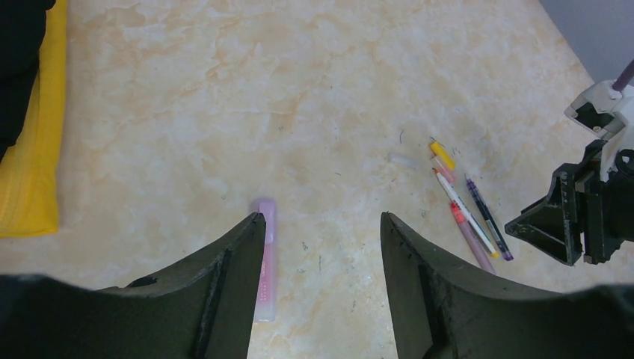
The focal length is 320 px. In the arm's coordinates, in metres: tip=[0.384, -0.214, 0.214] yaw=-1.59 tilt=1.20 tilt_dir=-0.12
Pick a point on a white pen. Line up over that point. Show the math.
White pen: at (445, 185)
Where the gripper would land: (273, 256)
Gap right in the picture ≈ 0.211 m
Gap up in the picture ≈ 0.092 m
Picture right, in the arm's axes = (cos(yaw), sin(yaw)) = (cos(-1.59), sin(-1.59)) = (-0.019, -1.000)
Picture up, in the arm's axes = (-sin(yaw), cos(yaw)) = (1.000, -0.019)
Move = gap right × picture right + gap up × picture up = 0.211 × (-0.019, -1.000) + 0.092 × (1.000, -0.019) = (0.088, -0.213) m
Goal = tip + move = (0.384, -0.214) + (0.088, -0.213) = (0.472, -0.427) m
Length of the move = √(0.088² + (-0.213)²) = 0.230 m
Lined up already (within 0.02 m)? 0.230 ≥ 0.02, so no
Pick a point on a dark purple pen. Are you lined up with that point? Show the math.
Dark purple pen: at (483, 209)
Where the gripper would land: (273, 256)
Gap right in the picture ≈ 0.267 m
Gap up in the picture ≈ 0.065 m
Picture right, in the arm's axes = (cos(yaw), sin(yaw)) = (cos(-1.59), sin(-1.59)) = (-0.019, -1.000)
Picture up, in the arm's axes = (-sin(yaw), cos(yaw)) = (1.000, -0.019)
Move = gap right × picture right + gap up × picture up = 0.267 × (-0.019, -1.000) + 0.065 × (1.000, -0.019) = (0.060, -0.268) m
Goal = tip + move = (0.384, -0.214) + (0.060, -0.268) = (0.444, -0.482) m
Length of the move = √(0.060² + (-0.268)²) = 0.275 m
Lined up (within 0.02 m)? 0.275 ≥ 0.02, so no
